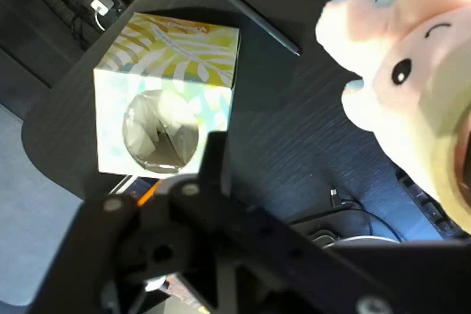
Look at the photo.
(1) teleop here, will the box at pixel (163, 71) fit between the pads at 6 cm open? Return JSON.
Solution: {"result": false}
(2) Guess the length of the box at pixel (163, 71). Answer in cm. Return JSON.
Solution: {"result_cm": 16.3}
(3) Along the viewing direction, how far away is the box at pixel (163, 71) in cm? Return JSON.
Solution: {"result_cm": 36.8}
